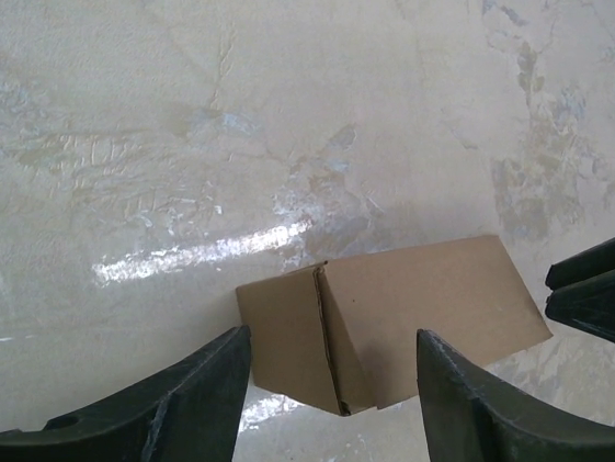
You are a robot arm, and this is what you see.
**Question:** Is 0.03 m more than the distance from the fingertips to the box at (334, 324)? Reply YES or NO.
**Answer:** YES

